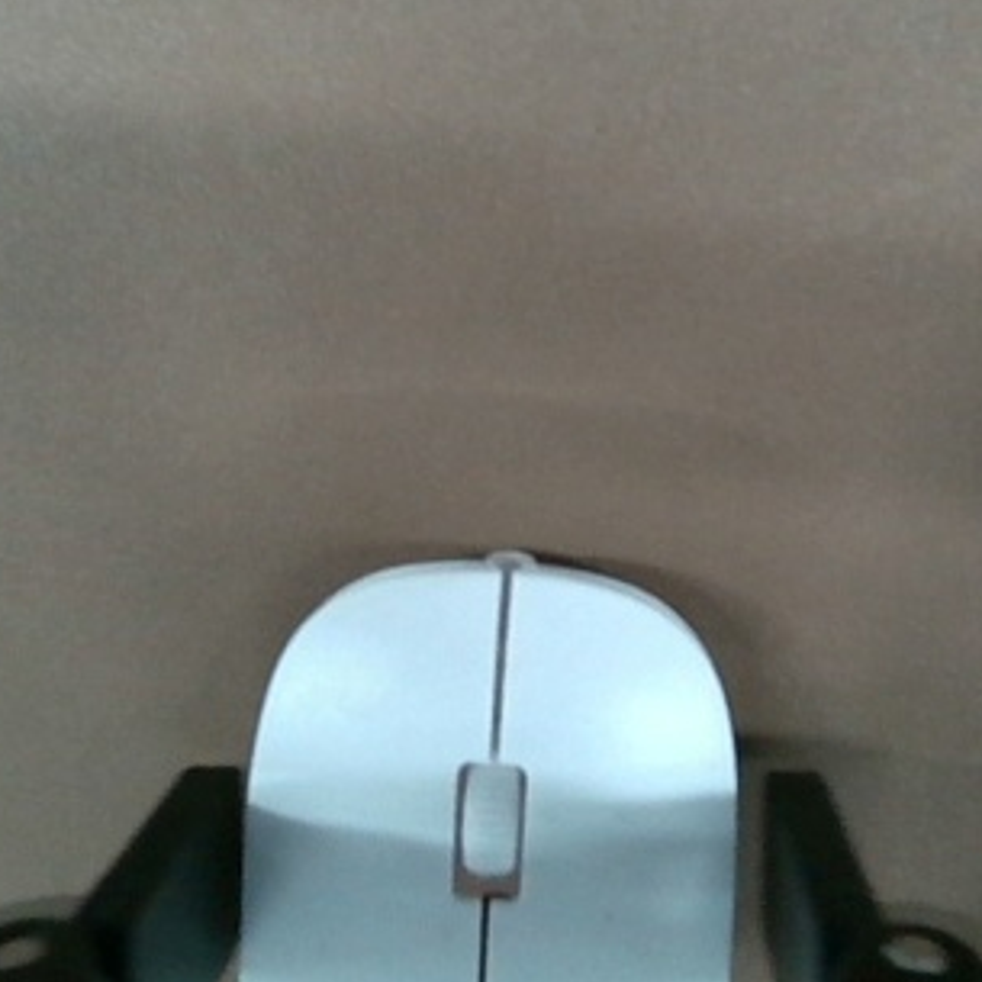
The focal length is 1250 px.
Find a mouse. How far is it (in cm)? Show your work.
Pixel: (487, 880)
Edges: (246, 856), (735, 856)
Span in pixels = 735 − 246 = 489 px
True span ≈ 5.4 cm
Depth = focal length × true span ÷ span in pixels = 1250 × 5.4 ÷ 489 = 13.8 cm
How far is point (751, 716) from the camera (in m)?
0.151
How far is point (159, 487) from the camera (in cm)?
14.8
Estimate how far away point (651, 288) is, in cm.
14.1
